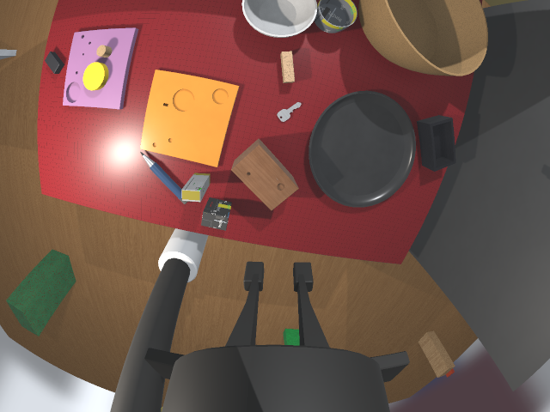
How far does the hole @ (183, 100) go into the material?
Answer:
Roughly 0.3 cm
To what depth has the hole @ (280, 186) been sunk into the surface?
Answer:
Roughly 0.3 cm
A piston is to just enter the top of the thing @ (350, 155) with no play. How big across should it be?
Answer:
Roughly 21.4 cm
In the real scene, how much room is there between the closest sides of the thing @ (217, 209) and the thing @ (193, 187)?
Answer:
Roughly 2.7 cm
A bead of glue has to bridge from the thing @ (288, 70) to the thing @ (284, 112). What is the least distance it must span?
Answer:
Roughly 3.4 cm
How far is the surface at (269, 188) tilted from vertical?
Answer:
Roughly 90°
